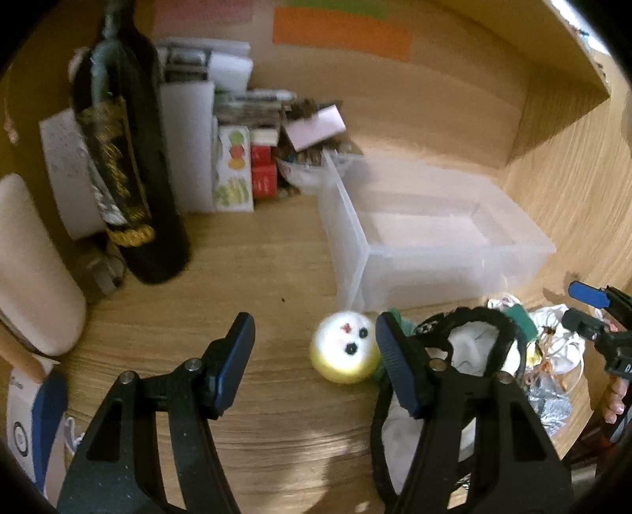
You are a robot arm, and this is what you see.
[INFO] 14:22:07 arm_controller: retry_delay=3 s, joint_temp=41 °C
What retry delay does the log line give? The retry delay is 3 s.
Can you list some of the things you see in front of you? I can see a dark bottle, a clear plastic container, a small ball with a face, some papers and a black-and-white cloth item on a wooden surface.
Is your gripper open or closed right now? It is open.
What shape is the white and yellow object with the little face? It is round, like a ball.
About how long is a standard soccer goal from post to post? A standard soccer goal is about 7.32 metres wide between the posts.
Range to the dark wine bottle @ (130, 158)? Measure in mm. approximately 119 millimetres
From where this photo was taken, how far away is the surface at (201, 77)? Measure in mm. approximately 162 millimetres
